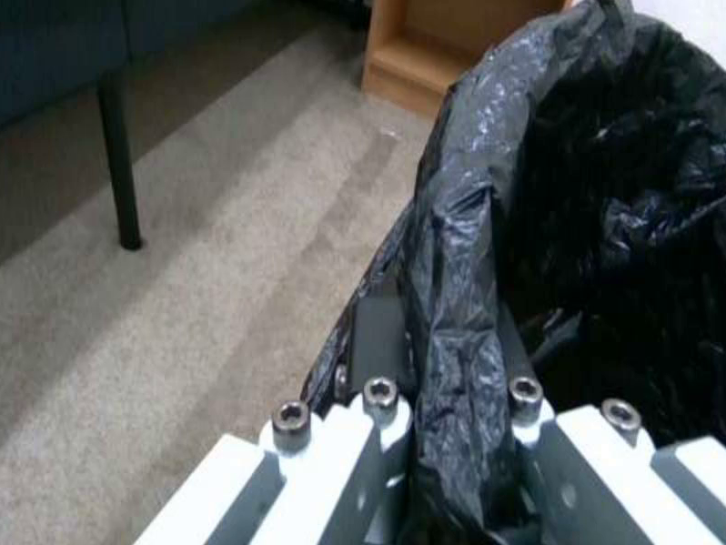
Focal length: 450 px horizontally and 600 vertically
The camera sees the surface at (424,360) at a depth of 9.8 centimetres.
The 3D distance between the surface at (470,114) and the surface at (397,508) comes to 8.3 centimetres.
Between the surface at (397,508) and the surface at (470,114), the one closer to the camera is the surface at (397,508).
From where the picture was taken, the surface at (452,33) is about 124.1 centimetres away.
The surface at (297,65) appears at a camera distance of 110.1 centimetres.
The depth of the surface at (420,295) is 10.5 centimetres.
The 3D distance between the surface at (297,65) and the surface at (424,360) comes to 109.1 centimetres.
